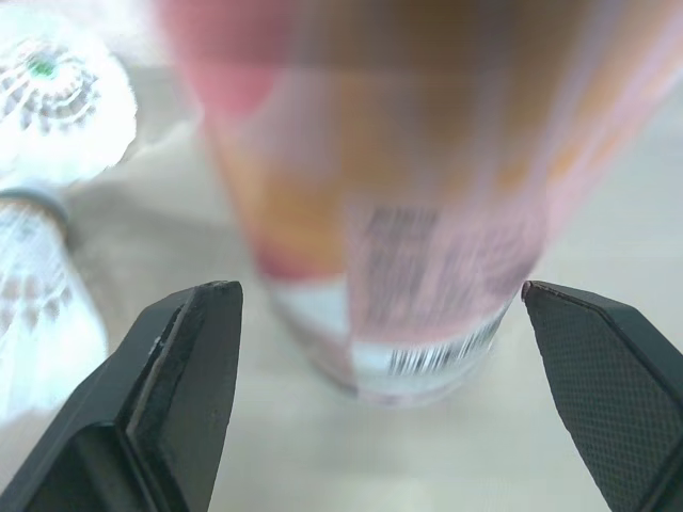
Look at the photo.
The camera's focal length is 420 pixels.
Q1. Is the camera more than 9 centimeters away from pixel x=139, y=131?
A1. Yes

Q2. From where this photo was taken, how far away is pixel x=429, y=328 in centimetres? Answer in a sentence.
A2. It's about 7.9 centimeters away.

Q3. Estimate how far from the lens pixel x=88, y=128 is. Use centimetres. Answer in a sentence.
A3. The depth is 16.2 centimeters.

